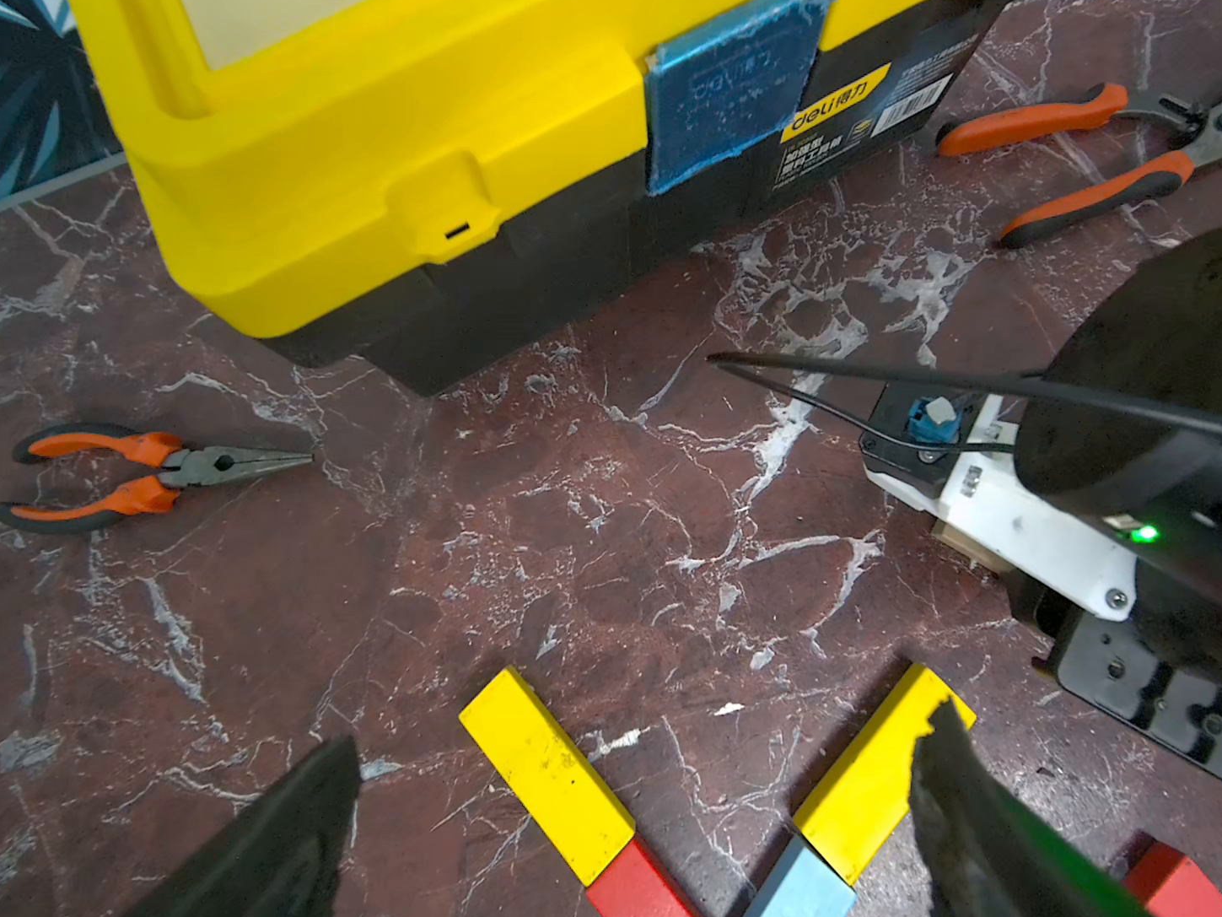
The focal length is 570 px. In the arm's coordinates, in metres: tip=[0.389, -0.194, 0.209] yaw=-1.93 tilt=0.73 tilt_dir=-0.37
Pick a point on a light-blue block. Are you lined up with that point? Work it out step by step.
Light-blue block: pixel (803, 903)
Going straight down, the gripper lands at: (629, 655)
Offset right in the picture ≈ 0.075 m
Offset up in the picture ≈ -0.094 m
Picture right, in the arm's axes = (cos(yaw), sin(yaw)) = (cos(-1.93), sin(-1.93)) = (-0.352, -0.936)
Picture up, in the arm's axes = (-sin(yaw), cos(yaw)) = (0.936, -0.352)
Move = offset right × picture right + offset up × picture up = 0.075 × (-0.352, -0.936) + (-0.094) × (0.936, -0.352) = (-0.114, -0.037) m
Goal = tip + move = (0.389, -0.194) + (-0.114, -0.037) = (0.275, -0.231) m
Distance to move = √((-0.114)² + (-0.037)²) = 0.120 m
Lined up (within 0.02 m)? 0.120 ≥ 0.02, so no
